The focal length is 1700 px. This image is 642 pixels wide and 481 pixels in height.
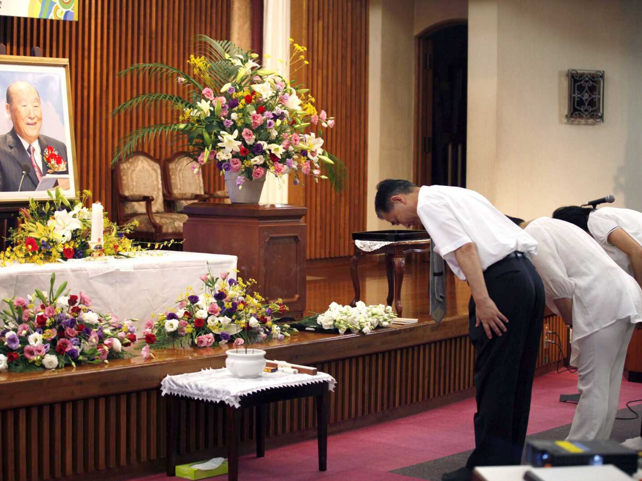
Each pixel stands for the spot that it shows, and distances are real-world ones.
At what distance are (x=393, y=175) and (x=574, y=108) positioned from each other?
2.18 meters

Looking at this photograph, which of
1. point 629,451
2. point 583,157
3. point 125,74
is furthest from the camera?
point 583,157

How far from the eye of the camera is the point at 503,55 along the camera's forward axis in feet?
56.2

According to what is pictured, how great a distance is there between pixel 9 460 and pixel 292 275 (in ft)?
11.6

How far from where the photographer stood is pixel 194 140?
1028cm

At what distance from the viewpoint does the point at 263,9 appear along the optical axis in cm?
1613

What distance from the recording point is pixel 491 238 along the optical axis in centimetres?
636

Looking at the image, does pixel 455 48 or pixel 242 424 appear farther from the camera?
pixel 455 48

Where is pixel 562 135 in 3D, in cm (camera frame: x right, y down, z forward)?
(254, -110, 1786)

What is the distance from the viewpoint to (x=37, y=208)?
985 cm

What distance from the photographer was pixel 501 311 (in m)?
6.45

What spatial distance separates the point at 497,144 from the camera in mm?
17177

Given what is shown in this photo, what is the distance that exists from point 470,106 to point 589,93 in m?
1.37

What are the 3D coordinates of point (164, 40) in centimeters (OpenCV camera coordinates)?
(-143, -183, 1553)

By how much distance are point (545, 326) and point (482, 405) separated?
5.98m

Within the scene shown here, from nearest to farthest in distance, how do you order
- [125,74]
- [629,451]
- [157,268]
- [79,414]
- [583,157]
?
[629,451] < [79,414] < [157,268] < [125,74] < [583,157]

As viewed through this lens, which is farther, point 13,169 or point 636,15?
point 636,15

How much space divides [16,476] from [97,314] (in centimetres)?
108

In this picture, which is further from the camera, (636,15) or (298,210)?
(636,15)

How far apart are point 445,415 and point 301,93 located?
7.12 ft

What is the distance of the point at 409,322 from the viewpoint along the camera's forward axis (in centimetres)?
977

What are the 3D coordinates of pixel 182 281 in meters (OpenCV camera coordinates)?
(-0.71, 0.21, 8.67)

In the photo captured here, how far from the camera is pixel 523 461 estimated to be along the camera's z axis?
745cm
